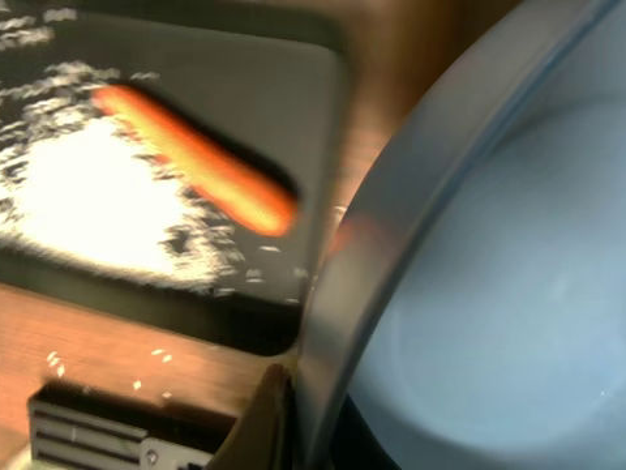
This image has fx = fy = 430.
[request] Let me check the distance from point column 205, row 29 to point column 80, row 135. Use centimeters. Round it.
[reply] 11
[request] Estimate the distance that separates point column 609, row 398 and point column 331, row 204. Use centimeters. Round it.
[reply] 16
[request] What is the depth value of point column 295, row 28 (centimeters)? Round it.
[reply] 23
[request] Distance, point column 81, row 238 to point column 295, row 28 (centimeters)? Round it.
[reply] 20
[request] What's the distance from my viewpoint to point column 331, row 204 (centimeters)? Round it.
[reply] 25
[request] Please verify whether the lens is less than 8 cm from point column 609, row 398. (Y/N)
[reply] N.
[request] What's the depth of point column 93, row 277 in this frame (centimeters)? Round it.
[reply] 30
[request] Between point column 81, row 238 and point column 205, row 29, which is nearer the lens?
[reply] point column 205, row 29
